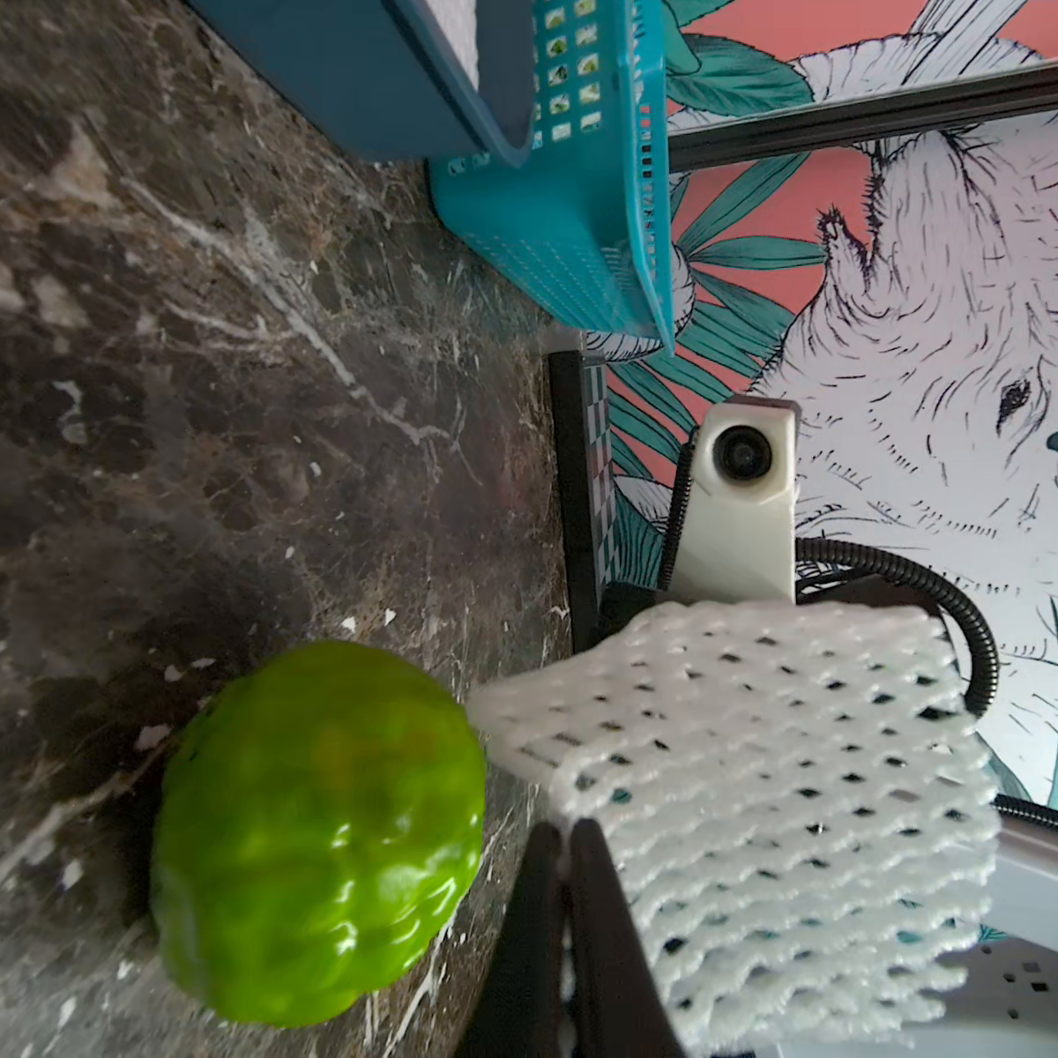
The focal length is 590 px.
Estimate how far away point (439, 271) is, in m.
0.303
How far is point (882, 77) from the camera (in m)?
0.650
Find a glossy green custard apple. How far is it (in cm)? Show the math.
Position in the image: (322, 809)
Endpoints: (158, 816), (481, 854)
Apparent size = √((481 - 158)² + (854 - 816)²) = 325 px
Actual size ≈ 6.7 cm
Distance from the camera = focal length × actual size / apparent size = 590 × 6.7 / 325 = 12.2 cm
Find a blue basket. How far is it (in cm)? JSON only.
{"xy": [569, 222], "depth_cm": 26.8}
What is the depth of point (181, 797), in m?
0.120
